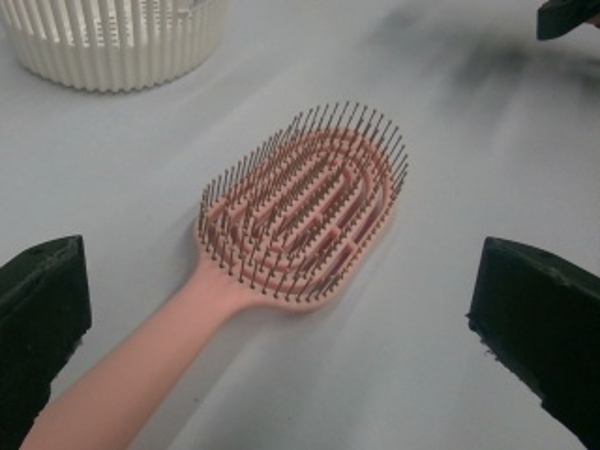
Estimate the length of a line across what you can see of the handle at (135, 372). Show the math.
Physical size ≈ 2.2 cm
Opposite edges: (114, 350), (162, 400)
Size in pixels = √((162 − 114)² + (400 − 350)²) = 69 px
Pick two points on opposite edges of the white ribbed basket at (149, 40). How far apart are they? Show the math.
Physical size ≈ 12.4 cm
Opposite edges: (14, 45), (216, 45)
Size in pixels = 216 − 14 = 202 px
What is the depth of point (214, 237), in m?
0.173
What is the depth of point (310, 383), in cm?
16.0
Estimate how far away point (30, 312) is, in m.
0.068
